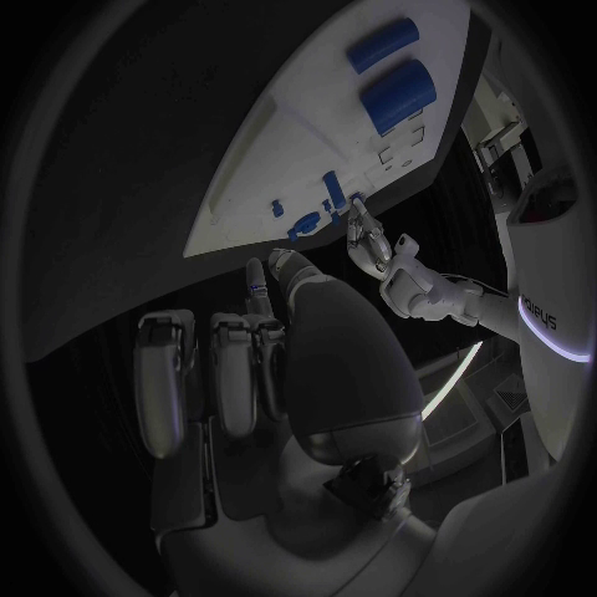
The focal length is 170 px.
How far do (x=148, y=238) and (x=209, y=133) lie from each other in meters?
0.127

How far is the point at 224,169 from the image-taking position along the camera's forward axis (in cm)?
12.4

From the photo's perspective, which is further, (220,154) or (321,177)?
(321,177)

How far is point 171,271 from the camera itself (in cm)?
24.8

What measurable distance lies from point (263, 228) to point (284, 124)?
201 mm

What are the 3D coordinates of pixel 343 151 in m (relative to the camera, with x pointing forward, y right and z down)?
(0.171, 0.061, -0.145)

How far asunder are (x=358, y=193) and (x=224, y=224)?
26.9 centimetres

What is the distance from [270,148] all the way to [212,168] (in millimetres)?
58

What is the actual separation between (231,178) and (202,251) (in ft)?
0.521

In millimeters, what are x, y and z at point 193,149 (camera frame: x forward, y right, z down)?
(97, -80, -93)

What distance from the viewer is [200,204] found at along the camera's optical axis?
158 millimetres

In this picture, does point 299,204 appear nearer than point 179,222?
No

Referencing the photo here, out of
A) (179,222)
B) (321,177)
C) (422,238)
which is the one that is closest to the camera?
(179,222)

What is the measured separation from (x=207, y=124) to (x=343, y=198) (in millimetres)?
157

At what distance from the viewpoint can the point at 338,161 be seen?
0.547ft

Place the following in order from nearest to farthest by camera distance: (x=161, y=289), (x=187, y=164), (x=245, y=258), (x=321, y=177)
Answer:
1. (x=187, y=164)
2. (x=321, y=177)
3. (x=161, y=289)
4. (x=245, y=258)

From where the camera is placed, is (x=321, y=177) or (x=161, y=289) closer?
(x=321, y=177)

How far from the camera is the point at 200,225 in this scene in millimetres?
181

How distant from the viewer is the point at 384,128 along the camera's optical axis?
0.102m

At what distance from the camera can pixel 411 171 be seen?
0.290 metres

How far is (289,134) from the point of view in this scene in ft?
0.348

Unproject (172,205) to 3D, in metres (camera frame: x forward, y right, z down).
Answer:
(0.133, -0.125, -0.075)

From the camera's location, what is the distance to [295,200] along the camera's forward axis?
0.222 meters
